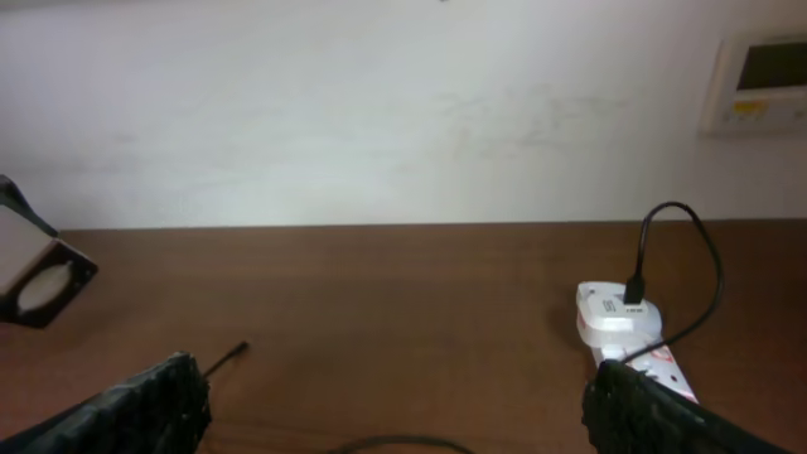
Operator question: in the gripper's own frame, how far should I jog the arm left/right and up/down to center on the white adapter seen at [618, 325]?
It's 7.9 inches right and 6.7 inches down in the gripper's frame.
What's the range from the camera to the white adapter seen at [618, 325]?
14.8 inches or so.
